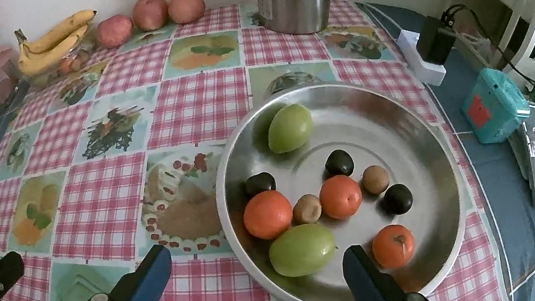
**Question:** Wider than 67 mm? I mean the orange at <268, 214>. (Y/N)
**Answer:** N.

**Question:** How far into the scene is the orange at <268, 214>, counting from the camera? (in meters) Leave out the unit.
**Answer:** 0.189

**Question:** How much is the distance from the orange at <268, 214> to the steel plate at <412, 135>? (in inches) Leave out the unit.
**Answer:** 7.3

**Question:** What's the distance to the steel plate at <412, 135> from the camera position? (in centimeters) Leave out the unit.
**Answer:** 23.4

